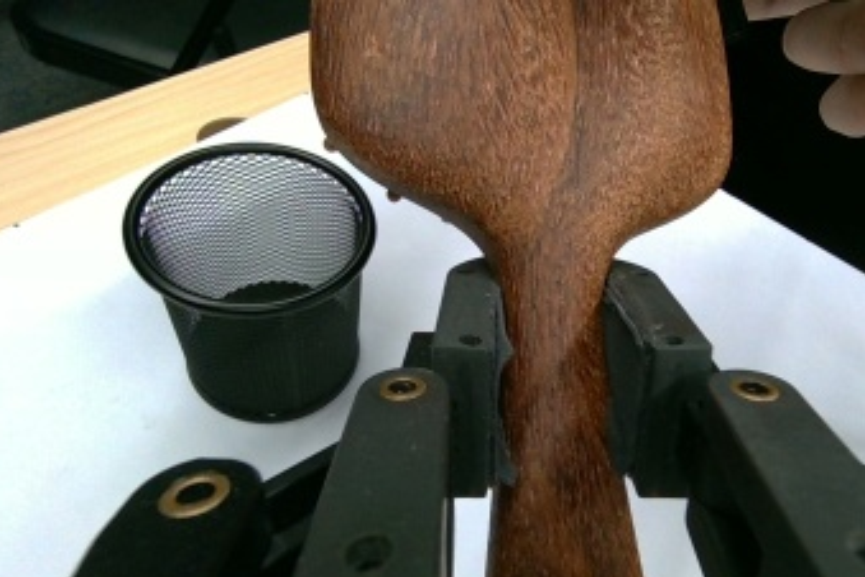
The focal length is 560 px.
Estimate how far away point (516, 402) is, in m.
0.093
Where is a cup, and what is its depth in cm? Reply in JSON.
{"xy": [248, 223], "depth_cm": 26.2}
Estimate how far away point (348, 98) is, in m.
0.096
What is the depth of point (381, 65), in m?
0.095
